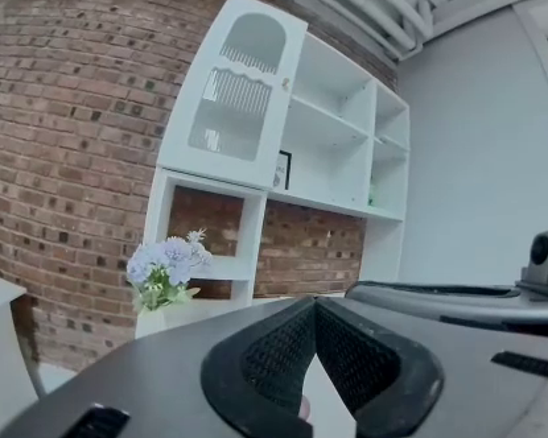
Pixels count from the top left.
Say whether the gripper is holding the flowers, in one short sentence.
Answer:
No, the gripper isn't holding the flowers.
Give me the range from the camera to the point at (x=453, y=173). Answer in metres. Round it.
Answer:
0.84 meters
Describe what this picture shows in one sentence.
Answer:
A dark two-fingered gripper is in the foreground, with a white shelving cabinet and a bunch of pale blue flowers against a brick wall behind it.
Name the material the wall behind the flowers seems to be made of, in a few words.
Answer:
Reddish-brown brick
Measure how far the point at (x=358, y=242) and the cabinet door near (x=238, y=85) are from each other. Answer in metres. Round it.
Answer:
1.00 meters
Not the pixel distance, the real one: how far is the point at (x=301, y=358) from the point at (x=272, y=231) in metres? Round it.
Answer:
0.81 meters
